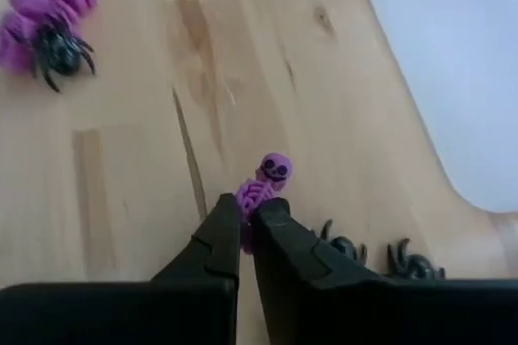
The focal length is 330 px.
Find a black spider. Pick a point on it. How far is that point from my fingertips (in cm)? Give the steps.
Where the fingertips would meet: pixel (252, 218), depth ≈ 10.9 cm
Black spider: pixel (58, 48), depth ≈ 13.4 cm
Ahead = object depth - fingertip depth = 13.4 - 10.9 = 2.5 cm
Right of the fingertips ≈ -7.6 cm
Down from the fingertips ≈ -6.4 cm
Distance = sqrt(ahead^2 + right^2 + down^2) = sqrt(2.5^2 + (-7.6)^2 + (-6.4)^2) = 10.2 cm
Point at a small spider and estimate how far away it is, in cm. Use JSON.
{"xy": [411, 266], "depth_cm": 12.7}
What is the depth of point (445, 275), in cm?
13.0
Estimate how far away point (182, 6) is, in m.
0.16
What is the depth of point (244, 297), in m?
0.12
